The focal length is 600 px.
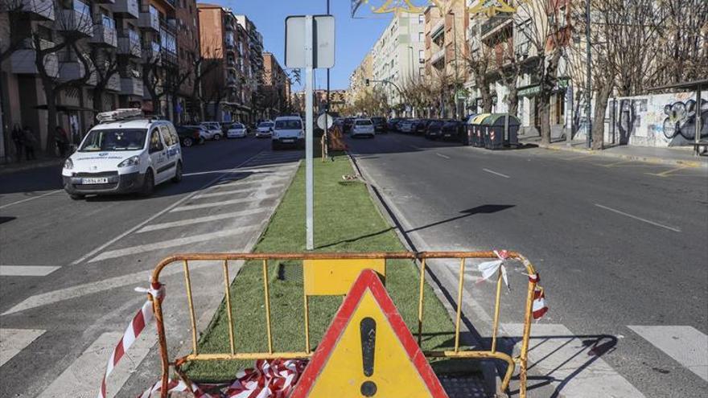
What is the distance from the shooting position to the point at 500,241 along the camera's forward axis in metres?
8.49

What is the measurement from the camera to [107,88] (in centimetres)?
4162

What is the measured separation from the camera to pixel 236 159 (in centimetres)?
2592

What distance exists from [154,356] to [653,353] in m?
3.86

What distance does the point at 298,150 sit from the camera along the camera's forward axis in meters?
32.4

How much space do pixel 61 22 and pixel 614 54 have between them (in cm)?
2998

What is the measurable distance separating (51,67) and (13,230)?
88.6ft

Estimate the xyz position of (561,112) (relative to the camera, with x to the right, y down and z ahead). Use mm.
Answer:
(14568, -6053, 41844)

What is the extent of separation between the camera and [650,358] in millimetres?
4492

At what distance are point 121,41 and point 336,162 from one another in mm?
28890

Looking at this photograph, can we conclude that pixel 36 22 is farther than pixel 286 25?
Yes

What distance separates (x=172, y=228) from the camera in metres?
9.93

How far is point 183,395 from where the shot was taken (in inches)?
151

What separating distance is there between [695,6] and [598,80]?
565 cm

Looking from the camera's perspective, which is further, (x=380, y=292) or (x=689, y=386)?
(x=689, y=386)

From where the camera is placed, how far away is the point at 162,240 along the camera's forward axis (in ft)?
29.4

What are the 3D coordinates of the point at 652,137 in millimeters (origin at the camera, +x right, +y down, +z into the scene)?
(14214, -2954, 28375)

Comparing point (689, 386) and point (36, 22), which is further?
point (36, 22)

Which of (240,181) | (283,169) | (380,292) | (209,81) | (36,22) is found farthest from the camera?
(209,81)

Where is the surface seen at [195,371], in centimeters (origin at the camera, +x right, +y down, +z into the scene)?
(-109, 119, 411)

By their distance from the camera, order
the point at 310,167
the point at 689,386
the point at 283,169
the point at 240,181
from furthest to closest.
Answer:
the point at 283,169, the point at 240,181, the point at 310,167, the point at 689,386

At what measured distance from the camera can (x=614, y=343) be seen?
187 inches

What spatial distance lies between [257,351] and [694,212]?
30.8ft
